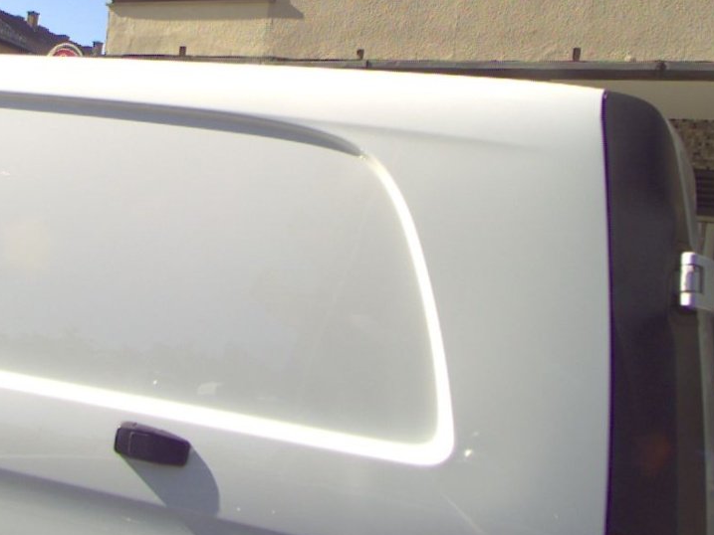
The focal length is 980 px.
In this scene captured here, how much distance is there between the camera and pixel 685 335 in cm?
136

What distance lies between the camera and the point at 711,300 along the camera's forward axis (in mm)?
1257

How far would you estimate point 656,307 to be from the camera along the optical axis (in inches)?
54.1

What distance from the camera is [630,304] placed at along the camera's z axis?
4.76 ft

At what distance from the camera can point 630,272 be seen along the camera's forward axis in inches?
49.2

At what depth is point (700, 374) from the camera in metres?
1.36

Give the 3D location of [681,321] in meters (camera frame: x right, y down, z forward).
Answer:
(0.40, 0.07, 1.38)

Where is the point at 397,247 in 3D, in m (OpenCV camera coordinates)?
(0.04, -0.03, 1.30)

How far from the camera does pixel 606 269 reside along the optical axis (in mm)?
1261

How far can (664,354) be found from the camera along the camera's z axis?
1.42 m

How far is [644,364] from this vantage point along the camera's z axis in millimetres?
1412

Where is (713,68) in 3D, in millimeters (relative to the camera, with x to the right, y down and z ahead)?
(1956, -1103, 6197)

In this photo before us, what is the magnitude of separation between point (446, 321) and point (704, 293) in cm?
33
